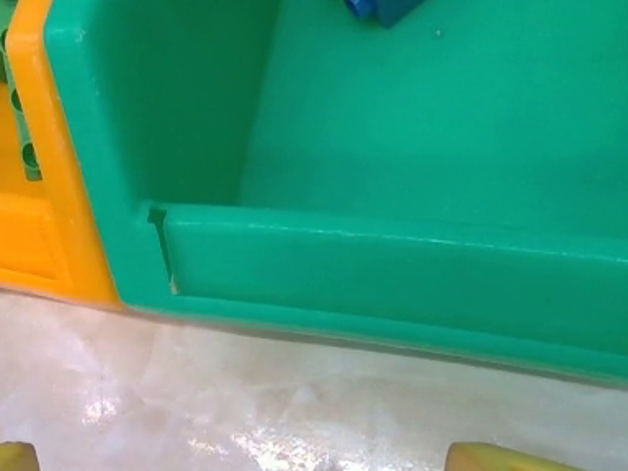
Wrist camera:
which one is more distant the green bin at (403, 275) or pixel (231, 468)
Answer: pixel (231, 468)
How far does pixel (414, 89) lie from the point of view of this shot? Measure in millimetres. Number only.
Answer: 177
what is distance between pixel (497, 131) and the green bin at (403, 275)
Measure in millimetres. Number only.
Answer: 63
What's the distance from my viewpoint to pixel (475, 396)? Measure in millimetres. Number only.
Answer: 151
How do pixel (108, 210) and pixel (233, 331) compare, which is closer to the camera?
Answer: pixel (108, 210)
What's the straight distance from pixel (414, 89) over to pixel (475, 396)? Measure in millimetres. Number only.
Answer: 81
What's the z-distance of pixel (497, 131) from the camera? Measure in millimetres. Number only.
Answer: 167
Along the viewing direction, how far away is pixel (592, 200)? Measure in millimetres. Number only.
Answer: 156
